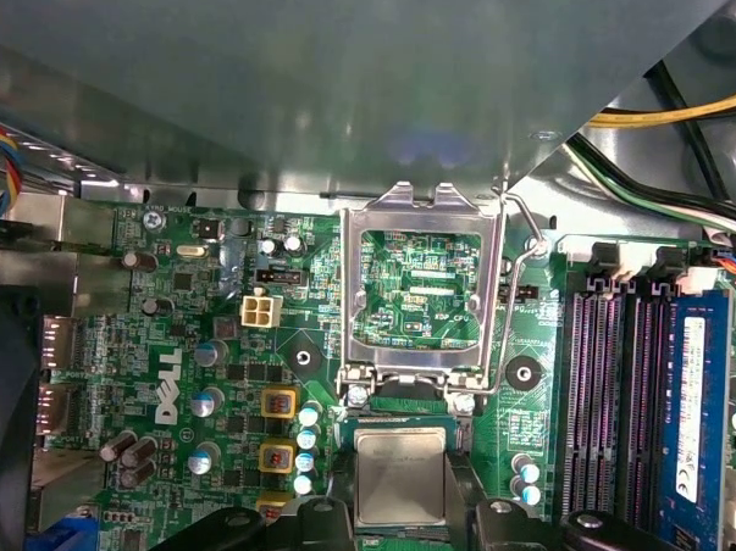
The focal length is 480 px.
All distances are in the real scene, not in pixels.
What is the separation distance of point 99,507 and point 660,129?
24.3 cm

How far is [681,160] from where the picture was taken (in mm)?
174

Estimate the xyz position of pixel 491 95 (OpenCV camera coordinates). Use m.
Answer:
(0.021, -0.031, 0.083)

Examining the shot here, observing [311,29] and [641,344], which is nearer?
[311,29]

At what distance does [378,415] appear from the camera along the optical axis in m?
0.160

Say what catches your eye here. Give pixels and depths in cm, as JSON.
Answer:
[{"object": "cpu", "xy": [399, 462], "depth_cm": 15.6}]

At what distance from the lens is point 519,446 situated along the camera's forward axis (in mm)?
163

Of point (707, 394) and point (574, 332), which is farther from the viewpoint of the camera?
point (574, 332)

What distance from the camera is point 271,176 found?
0.152m

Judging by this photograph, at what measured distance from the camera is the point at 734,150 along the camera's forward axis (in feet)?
0.574

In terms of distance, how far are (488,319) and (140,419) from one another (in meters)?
0.124

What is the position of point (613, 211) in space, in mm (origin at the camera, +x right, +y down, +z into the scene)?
(89, -23, 173)

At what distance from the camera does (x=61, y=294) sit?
0.140m

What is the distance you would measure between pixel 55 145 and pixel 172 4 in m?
0.092

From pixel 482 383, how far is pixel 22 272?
0.476 feet

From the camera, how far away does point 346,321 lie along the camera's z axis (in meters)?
0.153

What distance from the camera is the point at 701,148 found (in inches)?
6.72

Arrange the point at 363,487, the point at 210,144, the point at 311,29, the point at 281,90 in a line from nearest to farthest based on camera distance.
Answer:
the point at 311,29 < the point at 281,90 < the point at 210,144 < the point at 363,487
